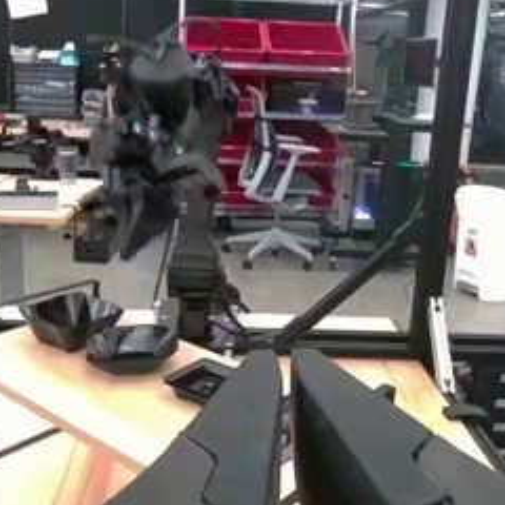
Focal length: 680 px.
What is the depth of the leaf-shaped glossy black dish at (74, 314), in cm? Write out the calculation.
True span ≈ 9.3 cm
Edge pixels: (34, 332), (121, 308)
Span in the image = √((121 - 34)² + (332 - 308)²) = 90 px
Distance from the camera = focal length · true span / span in the image = 680 · 9.3 / 90 = 70.3 cm
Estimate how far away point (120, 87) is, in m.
0.717
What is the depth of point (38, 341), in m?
0.719
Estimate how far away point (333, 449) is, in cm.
8.1
